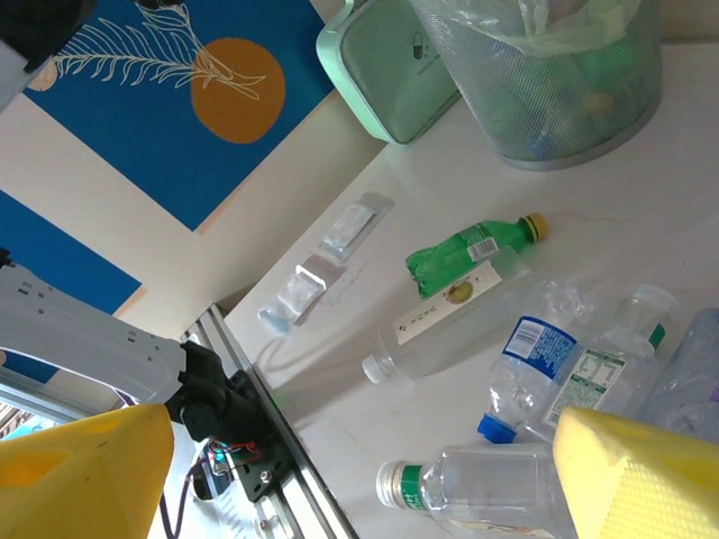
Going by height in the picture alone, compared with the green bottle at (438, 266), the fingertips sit lower.
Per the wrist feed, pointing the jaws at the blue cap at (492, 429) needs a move down.
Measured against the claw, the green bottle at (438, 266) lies right.
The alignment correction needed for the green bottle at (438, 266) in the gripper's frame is 85 mm to the right and 145 mm down.
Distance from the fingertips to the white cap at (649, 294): 361 mm.
